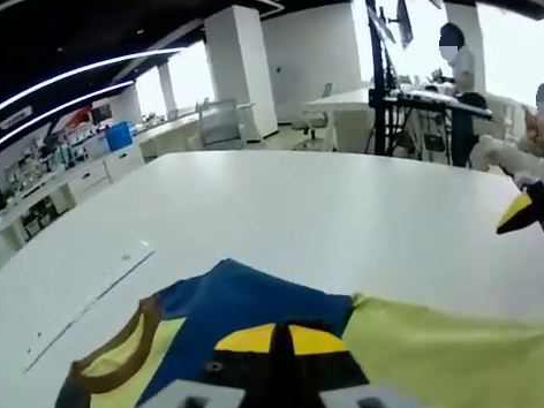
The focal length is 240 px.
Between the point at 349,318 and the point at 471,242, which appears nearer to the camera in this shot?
the point at 349,318

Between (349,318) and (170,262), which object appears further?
(170,262)

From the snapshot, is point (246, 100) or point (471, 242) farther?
point (246, 100)

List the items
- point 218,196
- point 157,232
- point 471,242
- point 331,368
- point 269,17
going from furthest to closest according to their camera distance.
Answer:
point 269,17
point 218,196
point 157,232
point 471,242
point 331,368

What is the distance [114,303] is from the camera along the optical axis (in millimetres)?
238

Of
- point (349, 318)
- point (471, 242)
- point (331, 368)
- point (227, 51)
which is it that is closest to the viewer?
point (331, 368)

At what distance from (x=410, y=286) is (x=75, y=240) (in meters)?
0.626

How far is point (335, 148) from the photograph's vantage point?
244.3cm

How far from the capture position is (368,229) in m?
0.291

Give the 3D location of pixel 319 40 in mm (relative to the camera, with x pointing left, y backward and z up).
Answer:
(-901, -3951, 3245)

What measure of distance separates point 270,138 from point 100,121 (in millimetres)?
3487

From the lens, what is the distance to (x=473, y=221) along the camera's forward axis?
25.8 cm

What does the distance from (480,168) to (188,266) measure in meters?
1.857

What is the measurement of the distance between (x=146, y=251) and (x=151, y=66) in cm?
727.9

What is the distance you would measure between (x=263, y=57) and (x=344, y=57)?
152.1 centimetres

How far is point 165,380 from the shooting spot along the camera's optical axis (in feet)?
0.478

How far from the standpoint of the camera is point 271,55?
455.1 cm

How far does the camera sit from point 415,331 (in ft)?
0.501

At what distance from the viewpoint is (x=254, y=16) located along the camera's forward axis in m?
3.599

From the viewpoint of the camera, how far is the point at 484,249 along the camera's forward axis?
209 millimetres

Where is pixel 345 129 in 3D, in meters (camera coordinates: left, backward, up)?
(-0.700, -2.209, 0.730)

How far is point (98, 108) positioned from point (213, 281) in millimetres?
5303

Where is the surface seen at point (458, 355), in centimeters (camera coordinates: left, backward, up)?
(-14.6, -11.9, -11.5)
